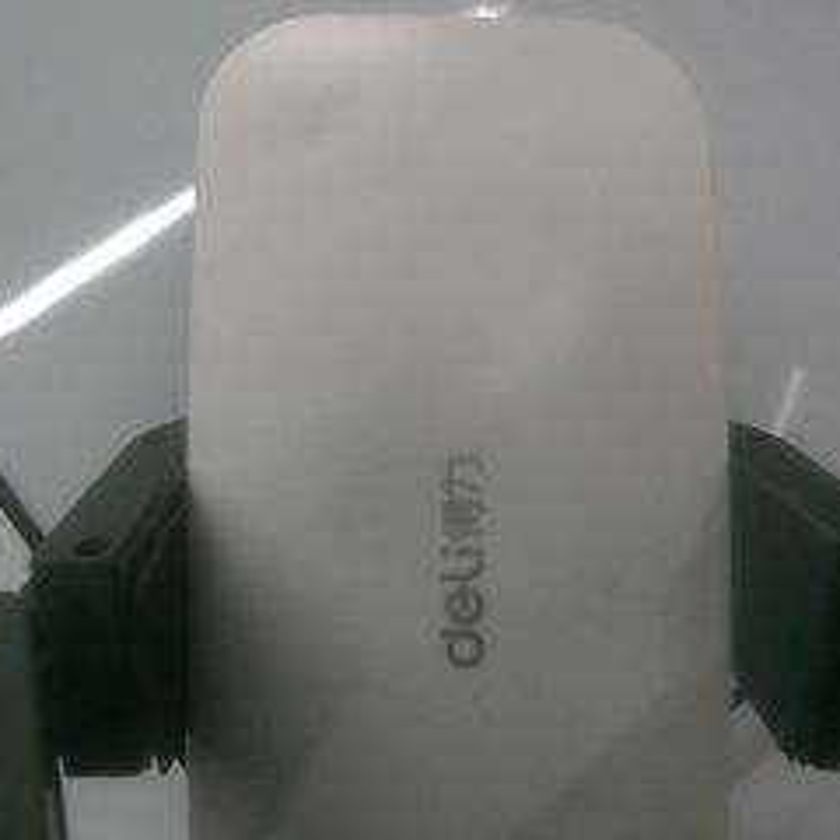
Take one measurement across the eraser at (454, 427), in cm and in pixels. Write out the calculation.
Physical size ≈ 6.2 cm
Opposite edges: (190, 427), (726, 427)
Apparent size = 726 - 190 = 536 px
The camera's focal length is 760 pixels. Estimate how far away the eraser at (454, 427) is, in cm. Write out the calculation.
Distance from the camera = focal length * physical size / apparent size = 760 * 6.2 / 536 = 8.8 cm
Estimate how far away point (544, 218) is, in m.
0.09
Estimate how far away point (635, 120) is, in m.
0.09
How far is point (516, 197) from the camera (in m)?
0.09
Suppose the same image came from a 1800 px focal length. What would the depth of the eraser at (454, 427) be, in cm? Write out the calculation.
Distance from the camera = focal length * physical size / apparent size = 1800 * 6.2 / 536 = 20.8 cm
